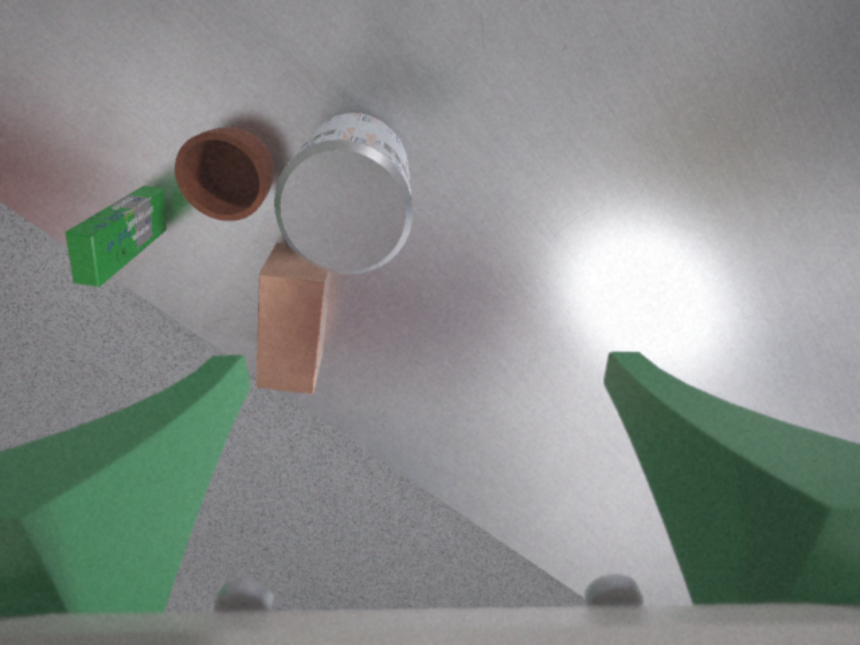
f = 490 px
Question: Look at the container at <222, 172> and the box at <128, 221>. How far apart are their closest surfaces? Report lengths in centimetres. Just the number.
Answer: 3

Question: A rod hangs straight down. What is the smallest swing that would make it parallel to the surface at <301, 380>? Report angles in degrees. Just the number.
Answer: 90

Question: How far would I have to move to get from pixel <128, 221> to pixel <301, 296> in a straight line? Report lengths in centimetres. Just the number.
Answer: 12

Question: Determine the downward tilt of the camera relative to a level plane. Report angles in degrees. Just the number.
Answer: 59

